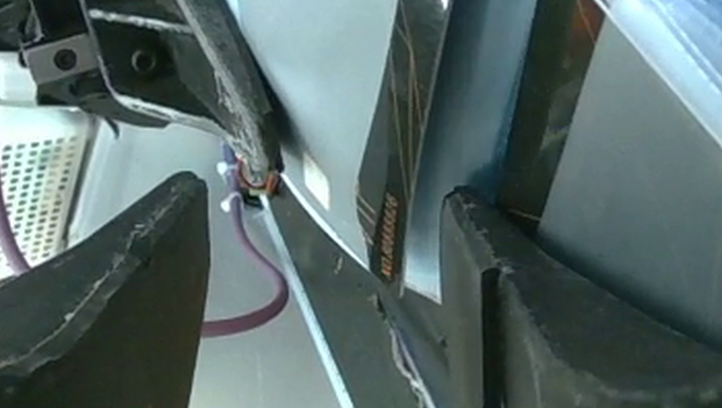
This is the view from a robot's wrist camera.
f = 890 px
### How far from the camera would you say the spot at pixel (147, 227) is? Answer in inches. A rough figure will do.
Maybe 5in.

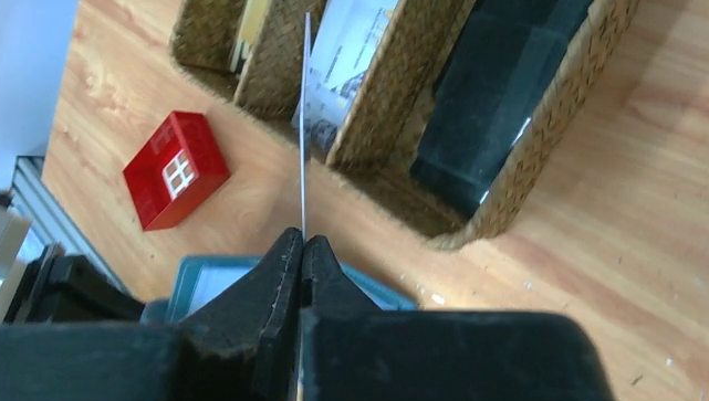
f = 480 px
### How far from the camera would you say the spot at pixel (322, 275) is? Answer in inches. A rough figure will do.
Maybe 4in.

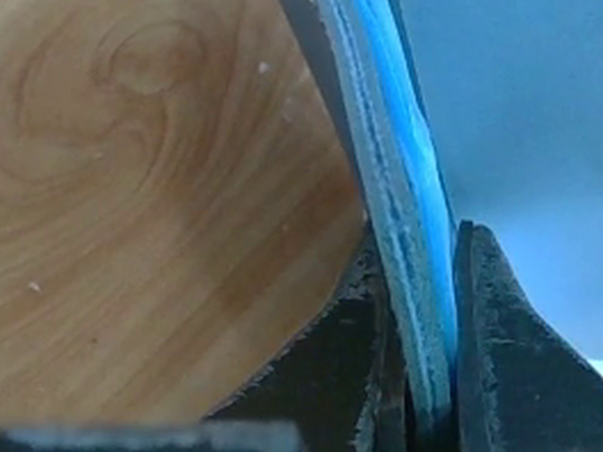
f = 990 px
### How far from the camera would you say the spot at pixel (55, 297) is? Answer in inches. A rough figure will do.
Maybe 6in.

